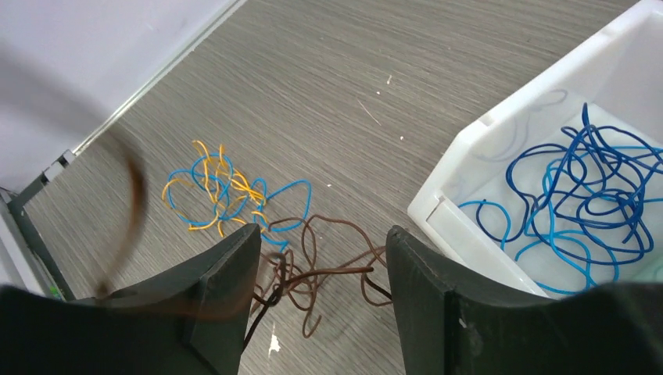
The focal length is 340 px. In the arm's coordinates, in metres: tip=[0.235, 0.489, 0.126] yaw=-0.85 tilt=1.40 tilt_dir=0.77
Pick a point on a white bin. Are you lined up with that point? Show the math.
White bin: pixel (606, 76)
Going straight down, the gripper lands at: (360, 290)
Gap right in the image ≈ 0.179 m
Gap up in the image ≈ 0.119 m
Image right, in the arm's axes = (cos(yaw), sin(yaw)) = (cos(-0.85), sin(-0.85)) = (0.660, -0.751)
Image up, in the arm's axes = (-sin(yaw), cos(yaw)) = (0.751, 0.660)
Move = gap right · image right + gap up · image up = 0.179 · (0.660, -0.751) + 0.119 · (0.751, 0.660) = (0.208, -0.056) m
Goal = tip + move = (0.235, 0.489) + (0.208, -0.056) = (0.443, 0.433) m
Distance to move = √(0.208² + (-0.056)²) = 0.215 m
Lined up (within 0.02 m)? 0.215 ≥ 0.02, so no
